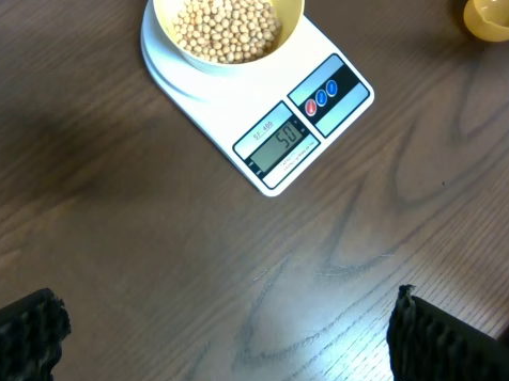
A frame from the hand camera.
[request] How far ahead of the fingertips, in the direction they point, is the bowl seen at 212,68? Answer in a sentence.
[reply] The remaining forward travel before the fingers are even with the bowl seen at 212,68 is 22.6 centimeters.
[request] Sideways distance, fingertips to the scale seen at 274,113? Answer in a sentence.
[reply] Measured left/right from the fingertips, the scale sits 4.1 centimeters right.
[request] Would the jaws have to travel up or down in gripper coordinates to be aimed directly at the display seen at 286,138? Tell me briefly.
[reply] It's down.
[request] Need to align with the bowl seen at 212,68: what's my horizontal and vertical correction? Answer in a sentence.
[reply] Lining the jaws up with the bowl seen at 212,68 requires a translation of 1.5 centimeters left and 3.8 centimeters up.
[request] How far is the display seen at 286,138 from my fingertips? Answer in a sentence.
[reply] The straight-line distance between the gripper tips and the display seen at 286,138 is 25.3 centimeters.
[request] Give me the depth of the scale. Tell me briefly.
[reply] The depth at the scale is 32.7 centimeters.
